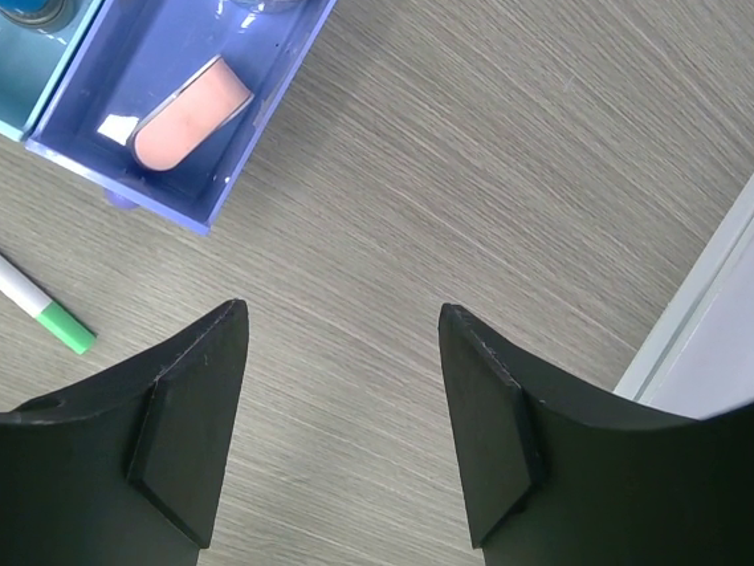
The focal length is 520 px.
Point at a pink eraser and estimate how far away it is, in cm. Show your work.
Position in the image: (191, 115)
Opposite edges: (137, 161), (237, 77)
Size in pixels = sqrt((237 - 137)^2 + (161 - 77)^2) = 131 px
True size: about 6.2 cm
Distance from the camera = focal length * true size / size in pixels = 520 * 6.2 / 131 = 24.6 cm
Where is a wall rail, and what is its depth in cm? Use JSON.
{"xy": [706, 314], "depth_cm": 41.7}
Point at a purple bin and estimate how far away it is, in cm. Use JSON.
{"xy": [125, 186], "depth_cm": 20.3}
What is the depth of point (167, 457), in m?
0.09
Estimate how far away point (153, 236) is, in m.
0.28
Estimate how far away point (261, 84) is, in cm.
28.1
